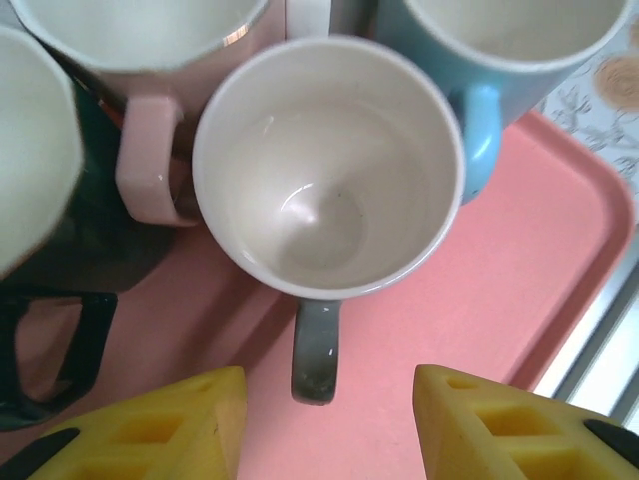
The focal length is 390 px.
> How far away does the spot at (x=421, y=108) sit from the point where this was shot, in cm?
12.4
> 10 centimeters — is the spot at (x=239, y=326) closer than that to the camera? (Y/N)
N.
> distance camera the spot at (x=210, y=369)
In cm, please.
19.8
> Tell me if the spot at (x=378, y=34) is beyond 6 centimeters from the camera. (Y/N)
Y.
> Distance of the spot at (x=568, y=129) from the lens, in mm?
234
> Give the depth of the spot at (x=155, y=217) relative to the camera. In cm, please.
12.5
